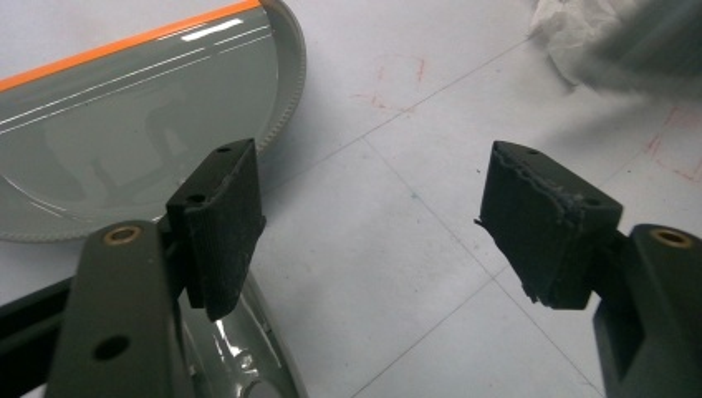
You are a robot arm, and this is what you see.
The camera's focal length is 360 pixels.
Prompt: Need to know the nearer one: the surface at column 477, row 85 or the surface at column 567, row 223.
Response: The surface at column 567, row 223.

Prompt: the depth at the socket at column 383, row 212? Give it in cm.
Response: No socket visible.

